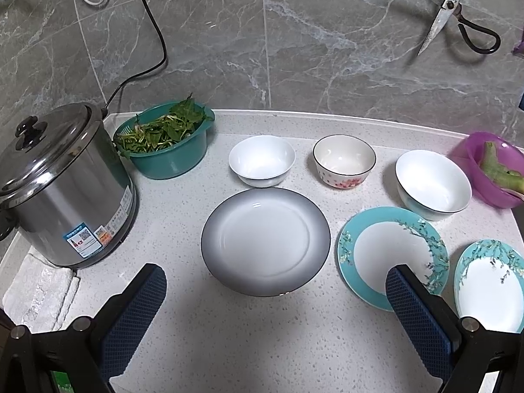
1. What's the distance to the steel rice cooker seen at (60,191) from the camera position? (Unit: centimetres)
25 centimetres.
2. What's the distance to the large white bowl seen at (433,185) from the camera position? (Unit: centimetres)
44 centimetres.
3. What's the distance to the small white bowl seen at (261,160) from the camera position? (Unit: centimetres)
49 centimetres.
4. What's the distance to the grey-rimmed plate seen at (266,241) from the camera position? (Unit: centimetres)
38 centimetres.
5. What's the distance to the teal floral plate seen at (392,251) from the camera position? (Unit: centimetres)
36 centimetres.
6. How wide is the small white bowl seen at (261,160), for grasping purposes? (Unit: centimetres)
11 centimetres.
